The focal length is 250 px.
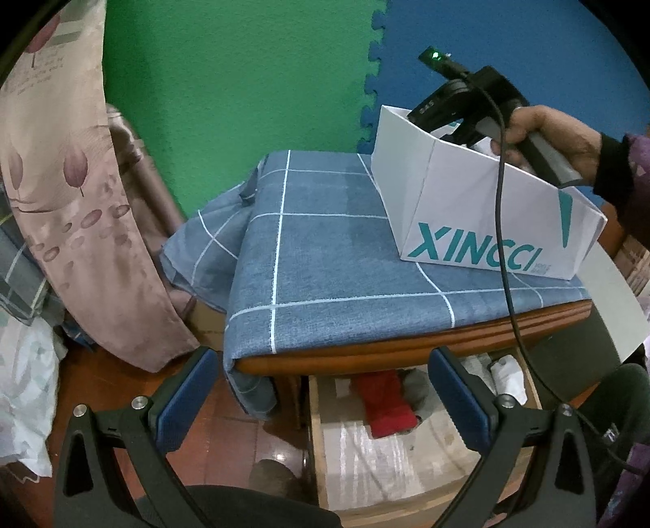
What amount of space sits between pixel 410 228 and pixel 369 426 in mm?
280

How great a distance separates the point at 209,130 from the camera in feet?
1.43

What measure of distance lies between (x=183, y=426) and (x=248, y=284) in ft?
0.42

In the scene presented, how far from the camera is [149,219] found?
49.8cm

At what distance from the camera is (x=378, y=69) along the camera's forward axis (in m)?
0.36

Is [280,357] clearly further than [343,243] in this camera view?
No

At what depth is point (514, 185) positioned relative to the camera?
0.15 m

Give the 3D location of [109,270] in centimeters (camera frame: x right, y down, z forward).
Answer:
(-43.9, -1.0, 37.3)

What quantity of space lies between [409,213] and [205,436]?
638 mm

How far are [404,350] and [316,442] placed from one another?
6.44 inches

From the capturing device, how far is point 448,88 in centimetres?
17.7

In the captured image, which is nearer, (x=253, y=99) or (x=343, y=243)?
(x=343, y=243)

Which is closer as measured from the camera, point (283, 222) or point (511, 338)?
point (511, 338)

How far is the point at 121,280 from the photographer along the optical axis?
1.301ft

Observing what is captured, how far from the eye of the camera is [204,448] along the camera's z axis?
1.470ft

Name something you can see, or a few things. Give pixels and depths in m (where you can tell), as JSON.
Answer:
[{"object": "flowered curtain", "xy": [73, 183]}, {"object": "white box", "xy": [467, 211], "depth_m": 0.179}, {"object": "black cable", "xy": [498, 210]}, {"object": "red garment", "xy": [386, 406], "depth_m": 0.296}, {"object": "wooden table", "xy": [406, 345], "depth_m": 0.167}, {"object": "drawer", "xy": [319, 447], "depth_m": 0.232}]

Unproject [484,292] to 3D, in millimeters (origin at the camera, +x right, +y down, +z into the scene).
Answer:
(142, 15, 187)

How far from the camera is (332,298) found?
0.18 metres
